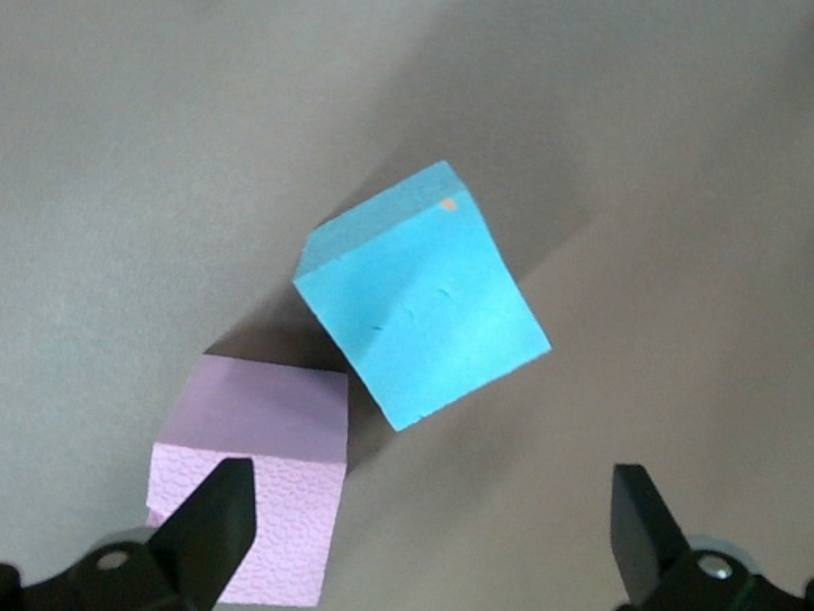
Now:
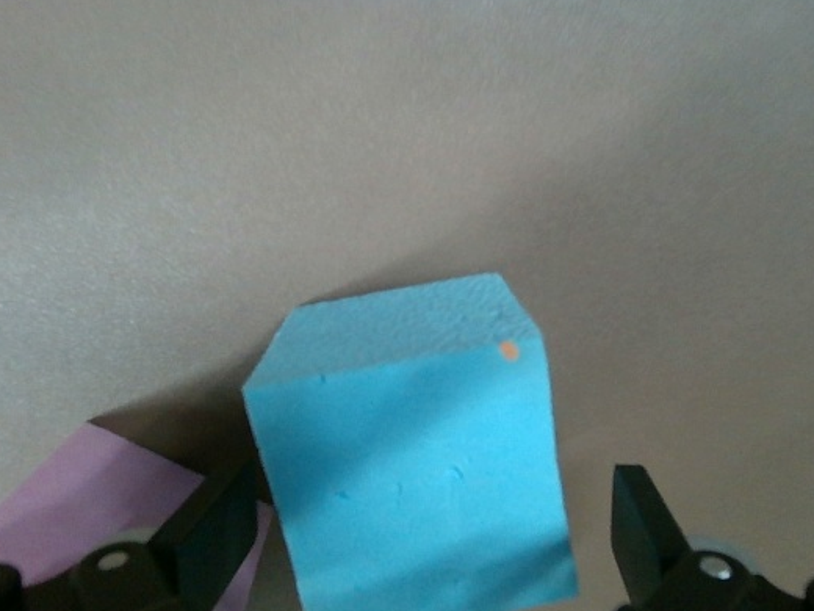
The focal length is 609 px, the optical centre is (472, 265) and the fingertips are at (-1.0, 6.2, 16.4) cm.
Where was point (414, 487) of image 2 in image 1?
[419, 309]
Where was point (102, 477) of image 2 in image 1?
[228, 379]
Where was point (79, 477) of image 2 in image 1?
[213, 384]
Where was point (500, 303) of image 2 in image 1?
[443, 178]
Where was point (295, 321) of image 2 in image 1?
[314, 238]
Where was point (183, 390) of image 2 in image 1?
[258, 313]
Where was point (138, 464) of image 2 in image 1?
[246, 368]
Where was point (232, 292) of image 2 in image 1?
[265, 235]
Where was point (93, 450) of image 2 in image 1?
[214, 368]
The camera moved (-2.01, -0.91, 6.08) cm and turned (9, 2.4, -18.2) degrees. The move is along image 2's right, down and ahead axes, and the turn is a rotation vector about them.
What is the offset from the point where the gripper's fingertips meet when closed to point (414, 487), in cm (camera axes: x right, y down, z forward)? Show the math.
Match in image 1: (419, 309)
Lens distortion: small
Corrected for the turn = (419, 309) rotated by (-9, -2.4, 18.2) degrees = (365, 382)
Disparity in y = 382 - 487 = -105 px
Pixels from centre = 382 - 265 = 117 px
Depth = (focal length * move down - pixels from centre * move ahead) / disparity = (609 * (-0.91) - 117 * 6.08) / (-105) = (-554.19 - 711.36) / (-105) = -1265.55 / (-105) = 12.1 cm
Right of the camera = (x - centre x) * depth / focal length = (414 - 472) * 12.1 / 609 = -1.2 cm
Down from the camera = (y - centre y) * depth / focal length = (487 - 265) * 12.1 / 609 = 4.4 cm
From the fingertips = (right, down, depth) - fingertips = (-1.2, 4.4, 12.1) - (-1.0, 6.2, 16.4) = (-0.2, -1.8, -4.3) cm
Would closing now pinch that exact spot? no
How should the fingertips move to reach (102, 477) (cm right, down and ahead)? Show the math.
Match in image 1: (228, 379)
Lens distortion: small
Corrected for the turn = (228, 379) rotated by (-9, -2.4, 18.2) degrees = (149, 391)
Disparity in y = 391 - 477 = -86 px
Pixels from centre = 391 - 265 = 126 px
Depth = (focal length * move down - pixels from centre * move ahead) / disparity = (609 * (-0.91) - 126 * 6.08) / (-86) = (-554.19 - 766.08) / (-86) = -1320.27 / (-86) = 15.4 cm
Right of the camera = (x - centre x) * depth / focal length = (102 - 472) * 15.4 / 609 = -9.4 cm
Down from the camera = (y - centre y) * depth / focal length = (477 - 265) * 15.4 / 609 = 5.4 cm
From the fingertips = (right, down, depth) - fingertips = (-9.4, 5.4, 15.4) - (-1.0, 6.2, 16.4) = (-8.4, -0.8, -1.0) cm
Would closing now pinch that exact spot? no
